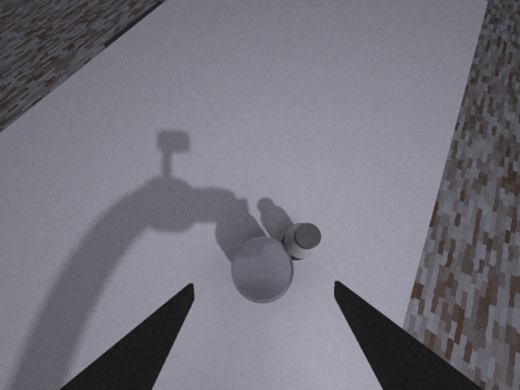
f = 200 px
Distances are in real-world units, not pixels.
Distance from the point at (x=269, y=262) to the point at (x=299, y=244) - 4.1 cm
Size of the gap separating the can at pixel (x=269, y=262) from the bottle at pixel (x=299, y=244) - 0.4 cm
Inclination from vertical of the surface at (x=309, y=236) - 90°
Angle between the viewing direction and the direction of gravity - 21°
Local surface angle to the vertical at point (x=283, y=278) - 90°
